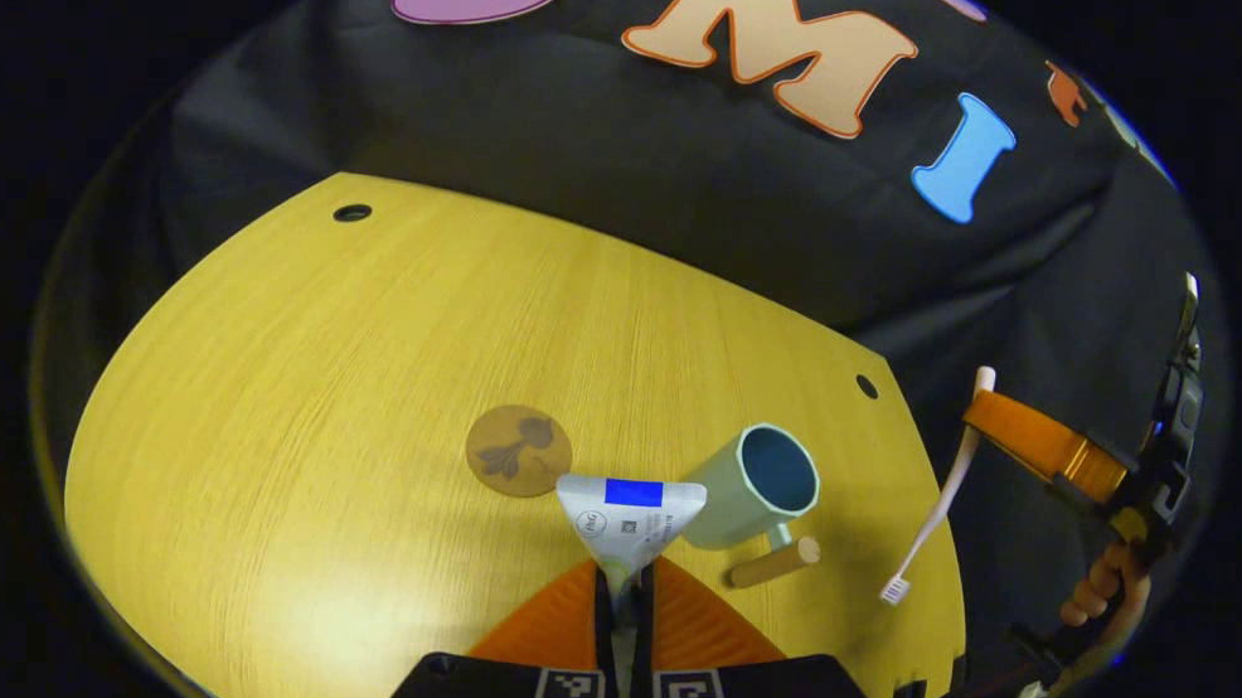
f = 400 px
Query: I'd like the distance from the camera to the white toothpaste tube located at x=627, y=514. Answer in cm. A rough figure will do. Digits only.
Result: 12
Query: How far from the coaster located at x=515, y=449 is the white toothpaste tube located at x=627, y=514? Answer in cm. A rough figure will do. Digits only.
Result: 20
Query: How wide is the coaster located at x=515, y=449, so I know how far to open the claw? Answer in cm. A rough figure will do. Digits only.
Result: 8
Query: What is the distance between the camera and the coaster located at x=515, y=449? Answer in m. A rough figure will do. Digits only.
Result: 0.30
